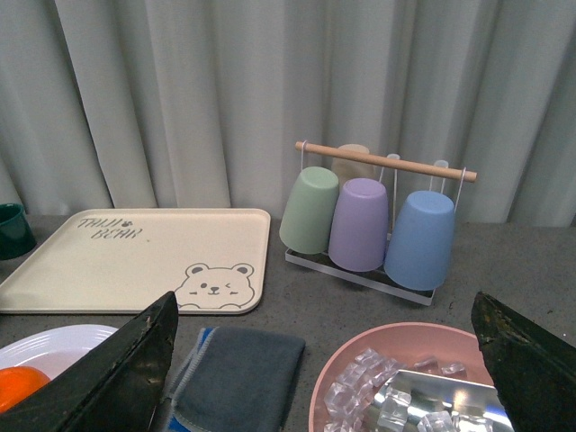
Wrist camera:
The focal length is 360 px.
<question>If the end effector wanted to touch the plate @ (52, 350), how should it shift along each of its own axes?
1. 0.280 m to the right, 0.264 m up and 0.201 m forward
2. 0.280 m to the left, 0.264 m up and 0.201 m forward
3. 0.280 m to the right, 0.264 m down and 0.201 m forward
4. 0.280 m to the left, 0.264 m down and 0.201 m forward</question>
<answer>4</answer>
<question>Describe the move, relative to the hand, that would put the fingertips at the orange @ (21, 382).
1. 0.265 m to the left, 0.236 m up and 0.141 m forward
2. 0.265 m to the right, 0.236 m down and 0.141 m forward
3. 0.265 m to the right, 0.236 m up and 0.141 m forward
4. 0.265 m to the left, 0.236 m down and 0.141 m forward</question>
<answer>4</answer>
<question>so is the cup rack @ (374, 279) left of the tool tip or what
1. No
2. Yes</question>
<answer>1</answer>
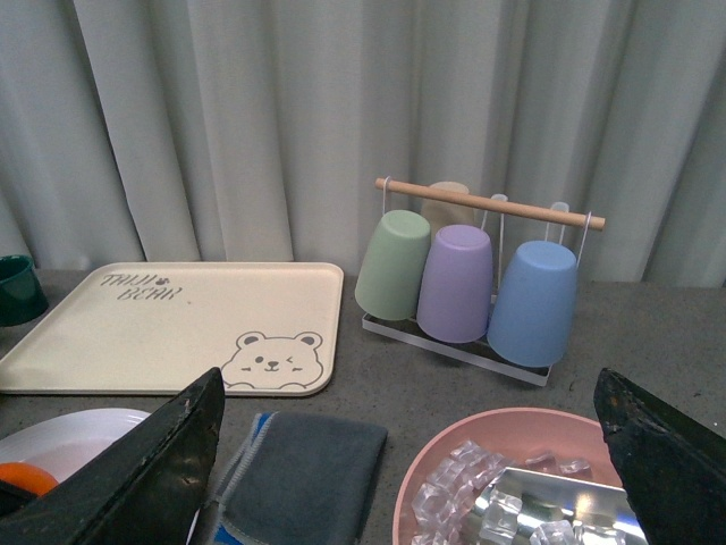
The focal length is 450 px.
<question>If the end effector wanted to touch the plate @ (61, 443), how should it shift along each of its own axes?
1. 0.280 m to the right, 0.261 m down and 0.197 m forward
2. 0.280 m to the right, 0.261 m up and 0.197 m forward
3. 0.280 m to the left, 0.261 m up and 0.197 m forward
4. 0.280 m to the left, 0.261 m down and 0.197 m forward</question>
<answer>4</answer>
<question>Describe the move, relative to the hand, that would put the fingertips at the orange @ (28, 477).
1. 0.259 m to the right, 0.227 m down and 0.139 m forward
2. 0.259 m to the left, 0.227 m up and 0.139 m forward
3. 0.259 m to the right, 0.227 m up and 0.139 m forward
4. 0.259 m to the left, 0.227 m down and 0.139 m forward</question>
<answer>4</answer>
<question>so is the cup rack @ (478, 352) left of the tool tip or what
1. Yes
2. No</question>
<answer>2</answer>
